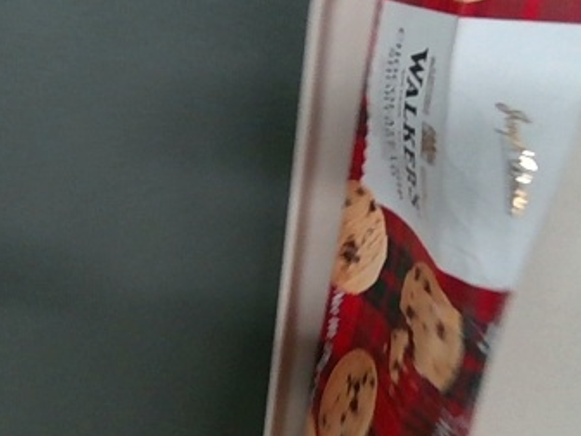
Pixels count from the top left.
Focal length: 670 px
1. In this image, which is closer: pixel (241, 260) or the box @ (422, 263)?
box @ (422, 263)
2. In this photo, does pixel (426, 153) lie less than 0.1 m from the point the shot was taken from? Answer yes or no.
No.
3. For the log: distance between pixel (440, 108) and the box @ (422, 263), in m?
0.053
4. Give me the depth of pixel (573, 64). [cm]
18.0
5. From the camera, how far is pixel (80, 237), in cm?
28.4
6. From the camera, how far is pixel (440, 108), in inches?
7.8
